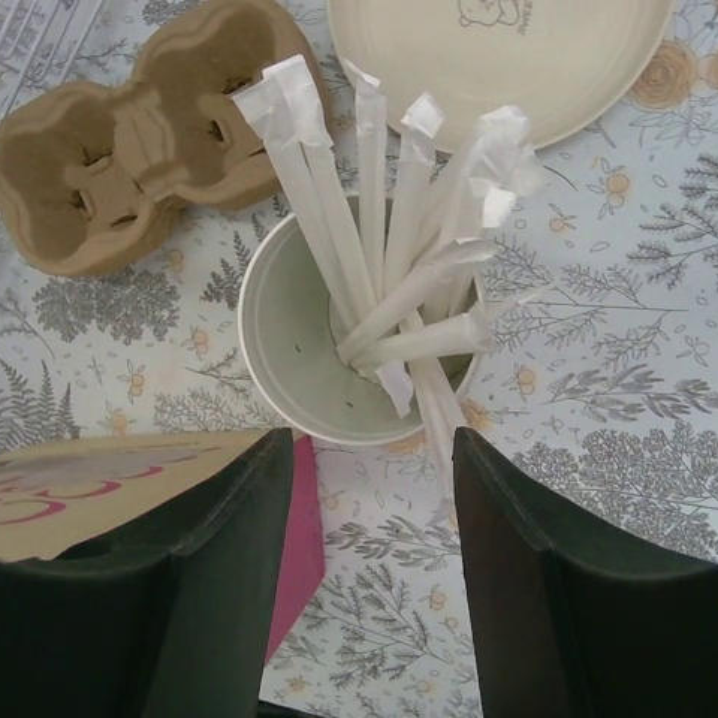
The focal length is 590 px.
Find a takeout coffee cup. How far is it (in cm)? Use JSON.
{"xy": [322, 397], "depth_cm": 30.2}
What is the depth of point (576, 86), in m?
0.346
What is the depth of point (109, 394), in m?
0.439
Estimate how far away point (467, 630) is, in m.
0.408
